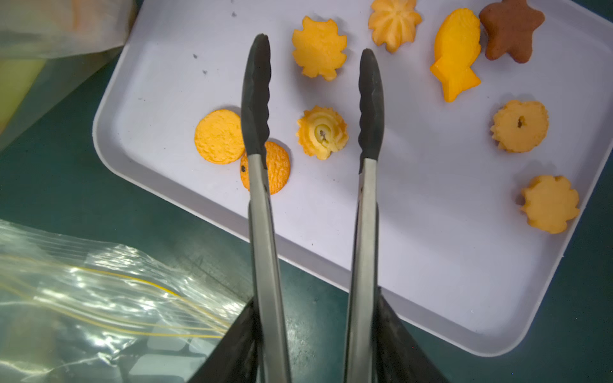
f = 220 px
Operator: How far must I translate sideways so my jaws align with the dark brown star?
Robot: right: 5.9in
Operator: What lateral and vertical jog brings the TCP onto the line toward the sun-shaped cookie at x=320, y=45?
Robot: right: 0.1in and up: 4.1in
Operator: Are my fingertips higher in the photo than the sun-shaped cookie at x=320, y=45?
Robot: no
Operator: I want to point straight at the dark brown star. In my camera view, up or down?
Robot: up
